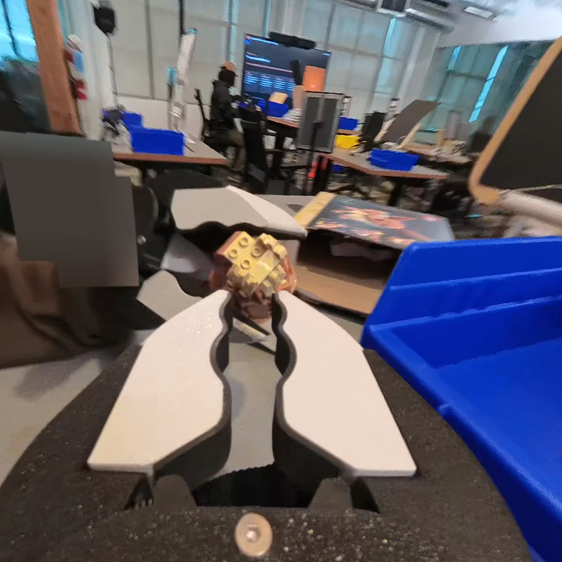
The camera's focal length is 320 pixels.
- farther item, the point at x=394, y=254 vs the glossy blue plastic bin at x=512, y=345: point at x=394, y=254
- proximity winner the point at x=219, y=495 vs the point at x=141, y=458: point at x=141, y=458
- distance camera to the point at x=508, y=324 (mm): 271
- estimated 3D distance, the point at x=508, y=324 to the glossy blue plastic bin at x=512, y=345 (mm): 39
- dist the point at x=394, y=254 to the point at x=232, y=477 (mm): 507
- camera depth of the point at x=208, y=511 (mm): 48
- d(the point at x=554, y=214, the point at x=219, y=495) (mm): 521
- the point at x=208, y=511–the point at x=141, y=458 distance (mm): 20
